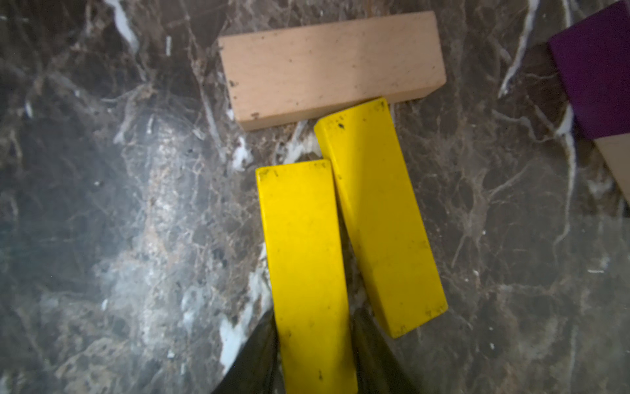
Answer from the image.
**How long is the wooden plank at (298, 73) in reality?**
That's around 8.8 cm.

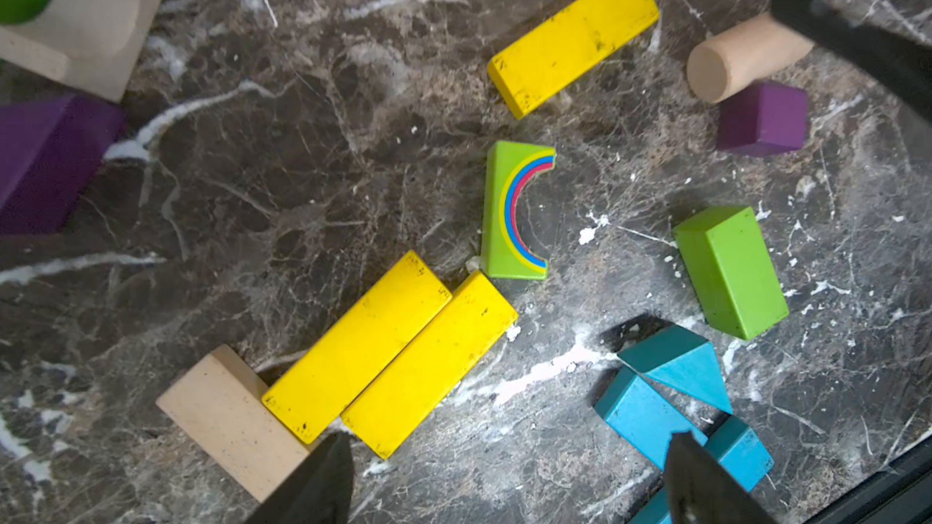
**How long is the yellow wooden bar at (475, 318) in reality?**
That's around 9.0 cm.

